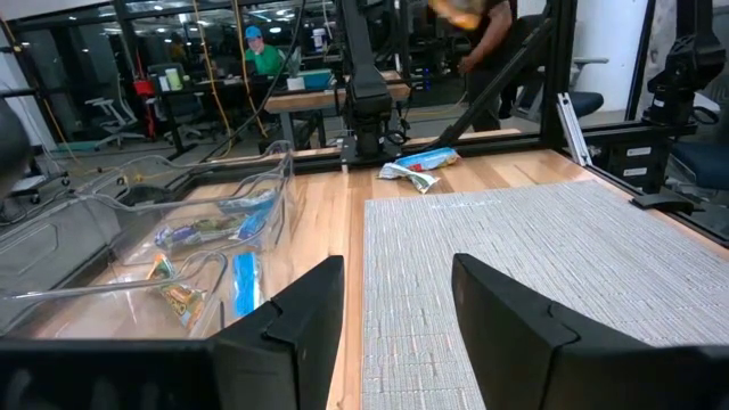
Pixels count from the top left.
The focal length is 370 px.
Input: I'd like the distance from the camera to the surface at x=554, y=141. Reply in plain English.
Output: The camera is 73 cm from the surface at x=554, y=141.
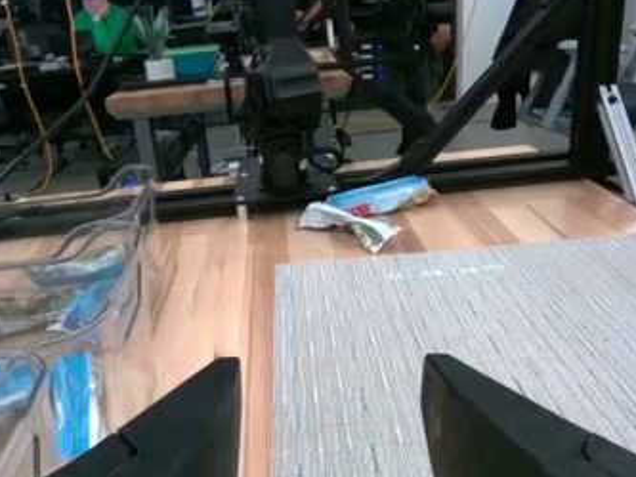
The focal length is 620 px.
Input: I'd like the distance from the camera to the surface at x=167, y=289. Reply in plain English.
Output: The camera is 56 cm from the surface at x=167, y=289.
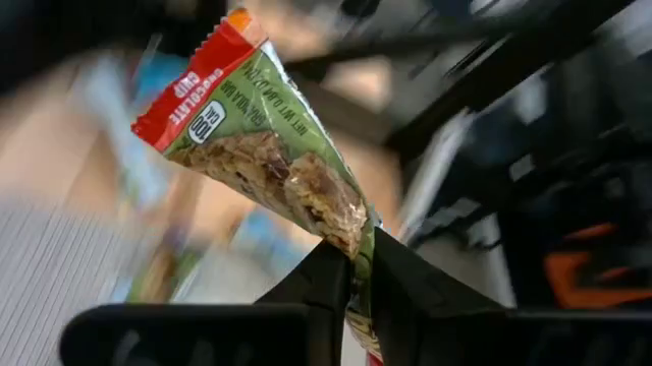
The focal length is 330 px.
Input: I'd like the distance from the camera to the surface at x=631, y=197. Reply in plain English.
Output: The camera is 41 cm from the surface at x=631, y=197.
